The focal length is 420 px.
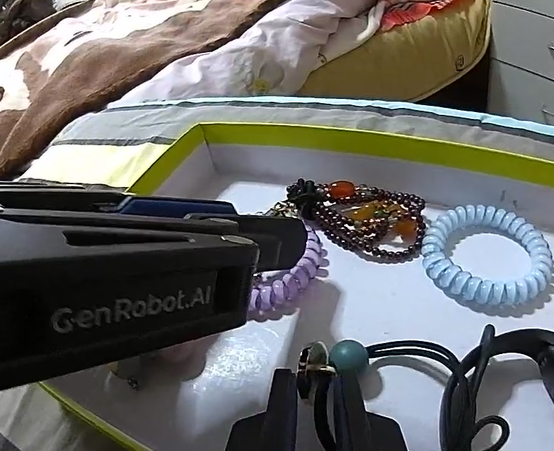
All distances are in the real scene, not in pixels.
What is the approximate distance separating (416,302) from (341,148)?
0.080 meters

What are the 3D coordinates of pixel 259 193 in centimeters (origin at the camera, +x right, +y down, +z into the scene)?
(-0.9, -1.6, 21.6)

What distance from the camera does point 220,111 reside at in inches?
11.68

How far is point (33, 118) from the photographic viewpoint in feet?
1.735

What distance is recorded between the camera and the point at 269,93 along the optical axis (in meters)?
0.571

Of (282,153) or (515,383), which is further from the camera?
(282,153)

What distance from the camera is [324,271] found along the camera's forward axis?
169 mm

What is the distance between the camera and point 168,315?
0.262ft

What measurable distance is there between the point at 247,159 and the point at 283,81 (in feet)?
1.298

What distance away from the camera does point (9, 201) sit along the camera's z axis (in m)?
0.111

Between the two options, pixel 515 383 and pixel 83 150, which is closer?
pixel 515 383

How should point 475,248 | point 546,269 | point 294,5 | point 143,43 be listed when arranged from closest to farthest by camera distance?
point 546,269 → point 475,248 → point 294,5 → point 143,43

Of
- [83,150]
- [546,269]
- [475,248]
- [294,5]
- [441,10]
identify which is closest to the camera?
[546,269]

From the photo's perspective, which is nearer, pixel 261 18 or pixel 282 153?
pixel 282 153

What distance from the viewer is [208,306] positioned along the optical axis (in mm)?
87

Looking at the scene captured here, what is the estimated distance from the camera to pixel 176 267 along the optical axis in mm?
79

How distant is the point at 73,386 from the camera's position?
0.502 ft

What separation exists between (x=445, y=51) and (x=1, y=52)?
166.3 cm

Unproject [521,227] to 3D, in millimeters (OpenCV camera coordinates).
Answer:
(101, -1, 156)

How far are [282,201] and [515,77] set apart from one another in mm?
865

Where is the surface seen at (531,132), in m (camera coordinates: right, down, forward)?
(0.148, -0.060, 0.215)

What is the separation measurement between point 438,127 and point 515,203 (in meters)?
0.082

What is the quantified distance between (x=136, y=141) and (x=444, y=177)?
219mm
